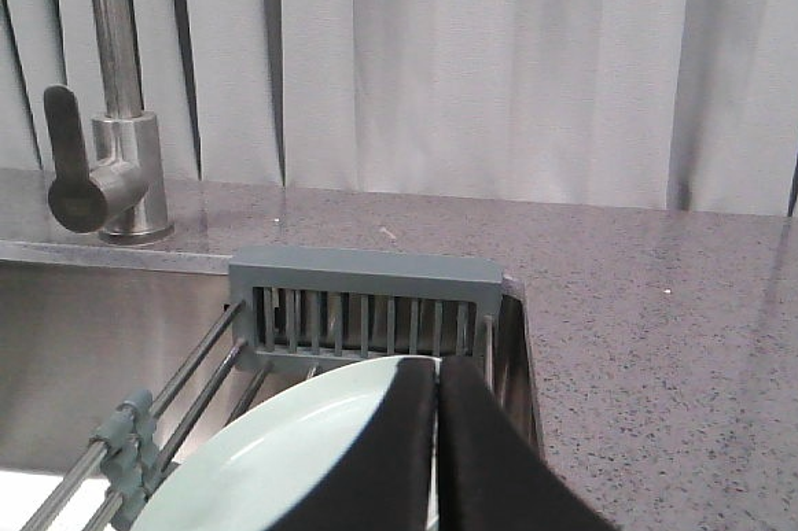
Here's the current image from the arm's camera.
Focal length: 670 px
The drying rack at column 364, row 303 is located 33.1 centimetres from the end effector's fingertips.
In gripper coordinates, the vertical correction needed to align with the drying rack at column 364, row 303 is 13.5 centimetres down.
